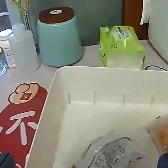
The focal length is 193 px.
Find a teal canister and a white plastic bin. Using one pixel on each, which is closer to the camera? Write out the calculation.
Teal canister: at (59, 38), depth ≈ 43.7 cm
White plastic bin: at (104, 78), depth ≈ 35.7 cm
Compare the depths: 35.7 < 43.7
Answer: white plastic bin
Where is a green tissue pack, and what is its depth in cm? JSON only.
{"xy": [121, 47], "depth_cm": 43.5}
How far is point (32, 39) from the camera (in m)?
0.449
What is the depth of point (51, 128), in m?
0.307
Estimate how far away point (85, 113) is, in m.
0.383
